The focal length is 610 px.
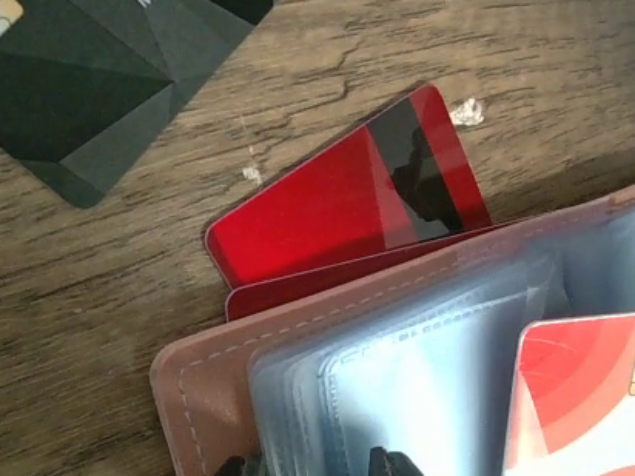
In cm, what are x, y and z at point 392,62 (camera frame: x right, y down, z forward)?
(1.3, -3.2, 11.1)

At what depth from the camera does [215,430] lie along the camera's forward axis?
0.301 feet

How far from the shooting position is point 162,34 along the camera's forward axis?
8.9 centimetres

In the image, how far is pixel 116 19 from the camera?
86mm

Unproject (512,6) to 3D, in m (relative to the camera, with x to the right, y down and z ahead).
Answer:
(0.040, -0.047, 0.126)

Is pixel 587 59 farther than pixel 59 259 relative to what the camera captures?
Yes

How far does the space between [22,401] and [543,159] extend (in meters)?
0.111

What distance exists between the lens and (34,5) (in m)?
0.080

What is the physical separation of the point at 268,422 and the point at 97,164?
1.76 inches

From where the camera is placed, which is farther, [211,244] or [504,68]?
[504,68]

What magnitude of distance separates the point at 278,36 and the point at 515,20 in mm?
56

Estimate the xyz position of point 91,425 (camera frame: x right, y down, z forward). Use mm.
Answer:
(-33, 27, 86)

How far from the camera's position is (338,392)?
0.090 m

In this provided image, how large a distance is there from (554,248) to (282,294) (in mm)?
54

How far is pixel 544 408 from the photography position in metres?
0.101

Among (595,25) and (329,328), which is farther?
(595,25)

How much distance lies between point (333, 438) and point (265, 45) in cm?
6.3

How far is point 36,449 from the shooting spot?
82 millimetres

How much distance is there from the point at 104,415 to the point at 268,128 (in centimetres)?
5.1

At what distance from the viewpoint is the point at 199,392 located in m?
0.091

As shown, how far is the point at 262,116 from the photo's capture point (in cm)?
9.8
